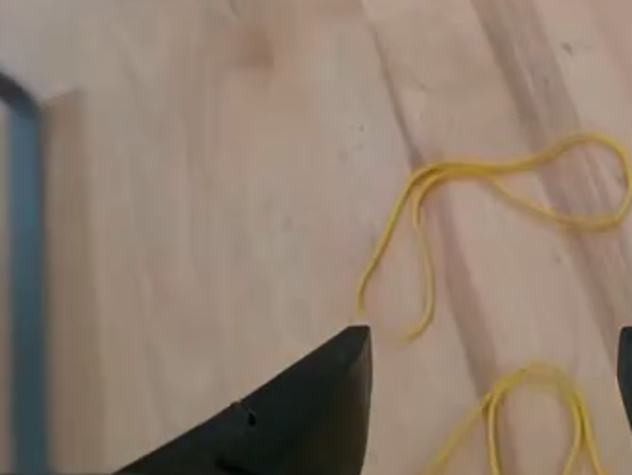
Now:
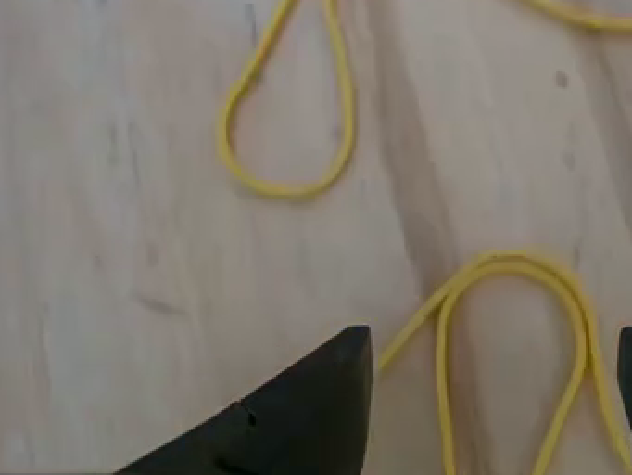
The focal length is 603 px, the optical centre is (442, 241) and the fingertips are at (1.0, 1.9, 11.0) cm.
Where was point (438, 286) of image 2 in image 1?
[487, 390]
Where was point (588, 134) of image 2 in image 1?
[576, 292]
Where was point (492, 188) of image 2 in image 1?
[518, 327]
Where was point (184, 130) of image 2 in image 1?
[335, 302]
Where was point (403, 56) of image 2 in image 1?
[460, 251]
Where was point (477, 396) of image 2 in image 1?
[515, 459]
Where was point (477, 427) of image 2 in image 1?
out of view
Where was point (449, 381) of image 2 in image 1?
[497, 448]
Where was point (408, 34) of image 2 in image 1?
[463, 237]
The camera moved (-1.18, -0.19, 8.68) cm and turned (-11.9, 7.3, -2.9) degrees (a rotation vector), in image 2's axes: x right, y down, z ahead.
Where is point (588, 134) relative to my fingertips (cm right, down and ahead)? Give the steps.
Same point in image 1: (576, 292)
Lens distortion: small
Without the rotation = (576, 292) rotated by (11.9, -7.3, 2.9) degrees = (498, 171)
Disparity in x = 498 - 588 = -90 px
Pixels from centre = 498 - 442 = 56 px
Depth = (focal length * move right - pixels from centre * move ahead) / disparity = (603 * (-1.18) - 56 * 8.68) / (-90) = (-711.54 - 486.08) / (-90) = -1197.62 / (-90) = 13.3 cm
Right of the camera = (x - centre x) * depth / focal length = (588 - 442) * 13.3 / 603 = 3.2 cm
Down from the camera = (y - centre y) * depth / focal length = (134 - 241) * 13.3 / 603 = -2.4 cm
Offset = (right, down, depth) - fingertips = (3.2, -2.4, 13.3) - (1.0, 1.9, 11.0) = (2.2, -4.3, 2.3) cm
If I closed now, would that point be between the fingertips? no
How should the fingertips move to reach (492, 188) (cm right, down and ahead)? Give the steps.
Same point in image 1: (518, 327)
Lens distortion: small
Without the rotation = (518, 327) rotated by (11.9, -7.3, 2.9) degrees = (439, 203)
Disparity in x = 439 - 492 = -53 px
Pixels from centre = 439 - 442 = -3 px
Depth = (focal length * move right - pixels from centre * move ahead) / disparity = (603 * (-1.18) - (-3) * 8.68) / (-53) = (-711.54 - (-26.04)) / (-53) = -685.5 / (-53) = 12.9 cm
Right of the camera = (x - centre x) * depth / focal length = (492 - 442) * 12.9 / 603 = 1.1 cm
Down from the camera = (y - centre y) * depth / focal length = (188 - 241) * 12.9 / 603 = -1.1 cm
Offset = (right, down, depth) - fingertips = (1.1, -1.1, 12.9) - (1.0, 1.9, 11.0) = (0.1, -3.0, 1.9) cm
If I closed now, would that point be between the fingertips? no
